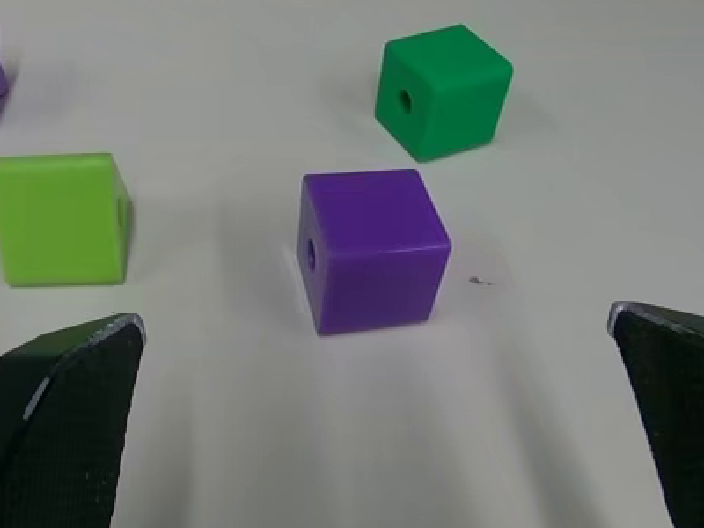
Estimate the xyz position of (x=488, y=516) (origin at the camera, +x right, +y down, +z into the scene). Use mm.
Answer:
(28, 53, 145)

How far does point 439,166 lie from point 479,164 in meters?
0.01

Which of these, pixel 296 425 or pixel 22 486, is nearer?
pixel 22 486

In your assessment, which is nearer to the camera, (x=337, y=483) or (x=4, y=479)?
(x=4, y=479)

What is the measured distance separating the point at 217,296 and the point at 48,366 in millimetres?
110

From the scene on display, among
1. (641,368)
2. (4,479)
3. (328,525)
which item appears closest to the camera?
(4,479)

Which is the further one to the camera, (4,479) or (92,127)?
(92,127)

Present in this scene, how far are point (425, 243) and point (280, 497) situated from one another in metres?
0.06

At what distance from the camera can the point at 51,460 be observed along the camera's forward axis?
0.07 m

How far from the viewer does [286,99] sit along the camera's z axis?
9.87 inches

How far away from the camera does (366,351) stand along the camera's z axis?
173mm

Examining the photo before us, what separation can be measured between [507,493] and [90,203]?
117 millimetres

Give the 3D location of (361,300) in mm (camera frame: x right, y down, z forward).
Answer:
(2, 9, 163)

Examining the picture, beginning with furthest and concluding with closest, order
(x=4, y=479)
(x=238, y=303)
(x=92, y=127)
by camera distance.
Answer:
(x=92, y=127) → (x=238, y=303) → (x=4, y=479)

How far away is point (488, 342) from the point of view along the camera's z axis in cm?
17.9

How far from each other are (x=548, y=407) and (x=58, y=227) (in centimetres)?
12.6

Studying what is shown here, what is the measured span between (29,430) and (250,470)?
88mm

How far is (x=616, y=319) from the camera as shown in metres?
0.10

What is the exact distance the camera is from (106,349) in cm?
8.7

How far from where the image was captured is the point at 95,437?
0.08 meters

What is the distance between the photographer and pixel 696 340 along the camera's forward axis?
0.08 meters

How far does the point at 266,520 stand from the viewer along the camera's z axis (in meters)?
0.14

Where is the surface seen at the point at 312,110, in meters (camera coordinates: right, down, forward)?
(-0.015, -0.055, 0.248)
